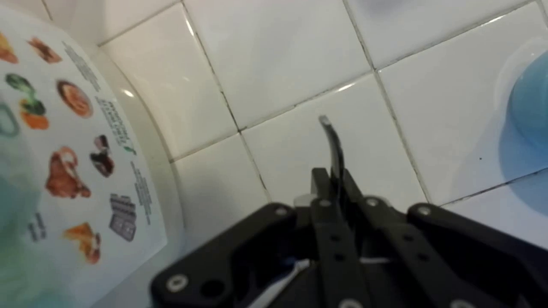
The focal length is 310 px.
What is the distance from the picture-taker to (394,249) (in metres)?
0.093

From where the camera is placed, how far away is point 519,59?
21.3 centimetres

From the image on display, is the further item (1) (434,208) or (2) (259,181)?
(2) (259,181)

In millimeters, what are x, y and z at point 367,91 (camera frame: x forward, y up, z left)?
(231, 46, -68)

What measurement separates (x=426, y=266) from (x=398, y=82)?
172mm

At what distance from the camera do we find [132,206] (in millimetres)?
185

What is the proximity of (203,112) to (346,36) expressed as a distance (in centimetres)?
12.4

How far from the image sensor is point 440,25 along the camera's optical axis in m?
0.218

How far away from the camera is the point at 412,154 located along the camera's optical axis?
0.755ft

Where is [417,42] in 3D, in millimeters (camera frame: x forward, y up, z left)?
(222, 79, -101)

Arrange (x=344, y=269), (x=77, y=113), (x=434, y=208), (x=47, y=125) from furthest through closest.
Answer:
(x=77, y=113) → (x=47, y=125) → (x=434, y=208) → (x=344, y=269)

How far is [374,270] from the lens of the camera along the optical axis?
91 mm

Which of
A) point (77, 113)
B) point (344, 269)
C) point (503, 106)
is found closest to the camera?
point (344, 269)

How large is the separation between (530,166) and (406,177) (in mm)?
82

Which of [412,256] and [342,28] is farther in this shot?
[342,28]

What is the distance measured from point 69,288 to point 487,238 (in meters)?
0.160

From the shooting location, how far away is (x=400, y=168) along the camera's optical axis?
23.3 cm

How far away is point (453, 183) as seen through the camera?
22.8 centimetres

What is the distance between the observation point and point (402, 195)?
0.769 ft

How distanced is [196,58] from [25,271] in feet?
0.637

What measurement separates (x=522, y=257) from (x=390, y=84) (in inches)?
6.16

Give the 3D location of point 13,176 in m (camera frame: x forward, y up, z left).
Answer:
(0.094, -0.007, 0.078)

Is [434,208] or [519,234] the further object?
[519,234]
